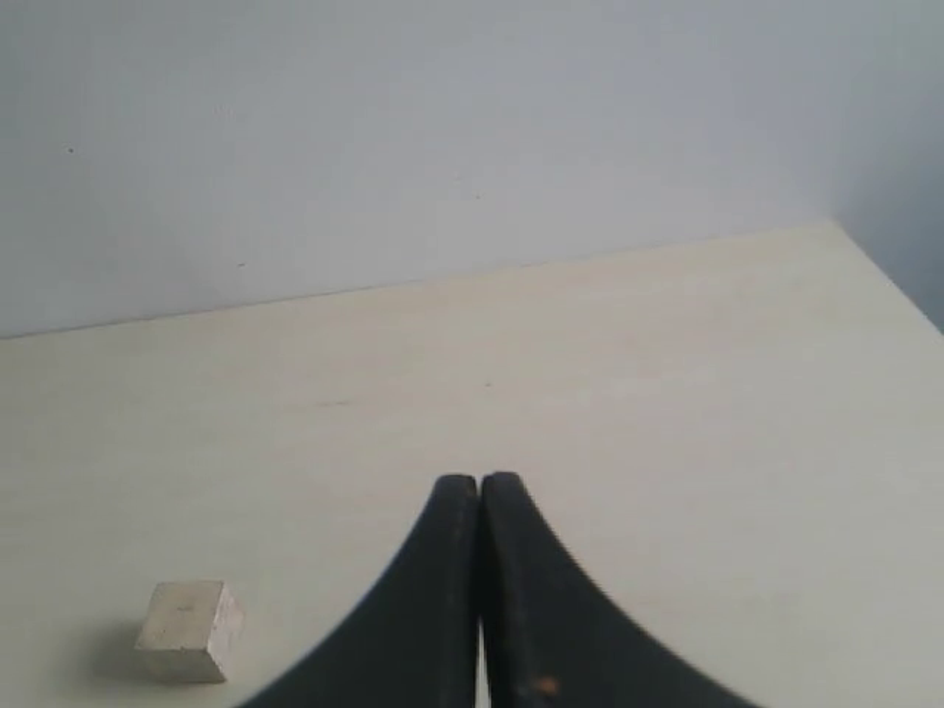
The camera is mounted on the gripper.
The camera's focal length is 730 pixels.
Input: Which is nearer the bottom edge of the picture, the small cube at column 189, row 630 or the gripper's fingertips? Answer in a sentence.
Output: The small cube at column 189, row 630 is closer to the bottom edge than the gripper's fingertips.
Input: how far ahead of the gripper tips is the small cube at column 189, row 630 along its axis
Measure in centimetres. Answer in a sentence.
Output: The gripper's remaining advance to be level with the small cube at column 189, row 630 is 20.6cm.
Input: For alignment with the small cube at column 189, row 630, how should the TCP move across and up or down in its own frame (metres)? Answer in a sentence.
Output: To center the small cube at column 189, row 630 on the tool axis, the gripper moves 0.146m to the left and 0.211m down.
